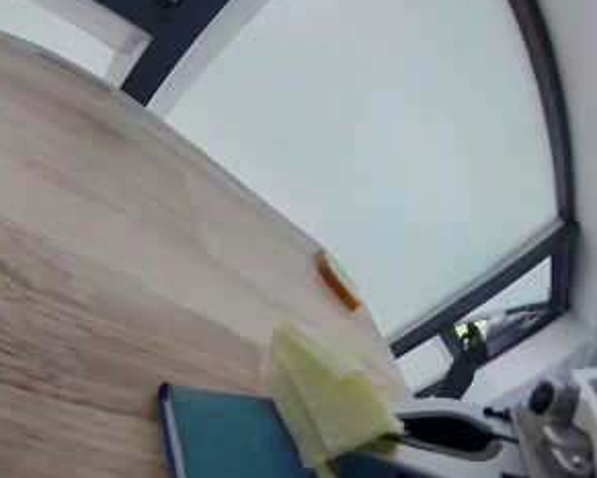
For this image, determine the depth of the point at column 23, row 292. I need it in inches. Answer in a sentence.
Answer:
In camera coordinates, the point at column 23, row 292 has a depth of 3.6 inches.
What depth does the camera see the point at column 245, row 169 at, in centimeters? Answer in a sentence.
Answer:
The z-distance from the camera to the point at column 245, row 169 is 98.0 centimeters.
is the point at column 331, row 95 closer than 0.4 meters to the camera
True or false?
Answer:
False
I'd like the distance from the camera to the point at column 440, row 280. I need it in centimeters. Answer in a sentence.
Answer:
Seen from the camera, the point at column 440, row 280 lies at a depth of 156.2 centimeters.
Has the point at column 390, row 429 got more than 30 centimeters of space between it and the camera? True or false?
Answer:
False
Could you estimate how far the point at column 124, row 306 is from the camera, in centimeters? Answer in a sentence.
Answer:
The camera is separated from the point at column 124, row 306 by 13.0 centimeters.
